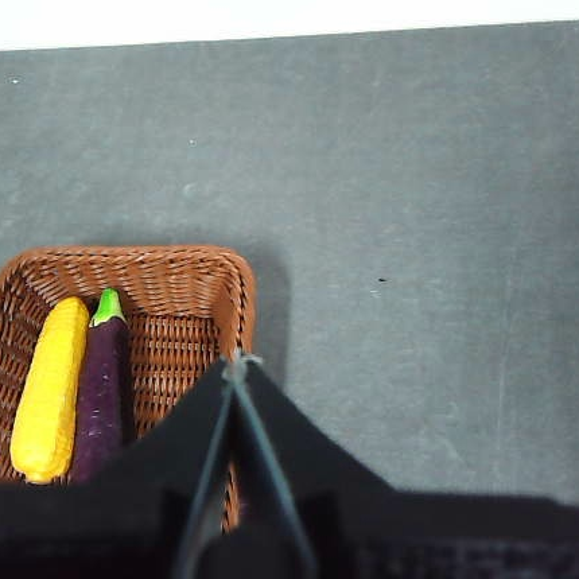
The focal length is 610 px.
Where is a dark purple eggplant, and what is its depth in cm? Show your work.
Position in the image: (103, 392)
Edges: (78, 386), (130, 392)
Apparent size = √((130 - 78)² + (392 - 386)²) = 52 px
Physical size ≈ 3.7 cm
Depth = focal length · physical size / apparent size = 610 · 3.7 / 52 = 43.4 cm
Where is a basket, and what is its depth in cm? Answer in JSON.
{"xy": [16, 323], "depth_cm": 44.3}
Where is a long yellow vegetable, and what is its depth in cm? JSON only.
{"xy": [51, 392], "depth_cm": 41.2}
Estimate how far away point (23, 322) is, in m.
0.448
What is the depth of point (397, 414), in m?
0.427
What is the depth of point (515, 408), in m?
0.419
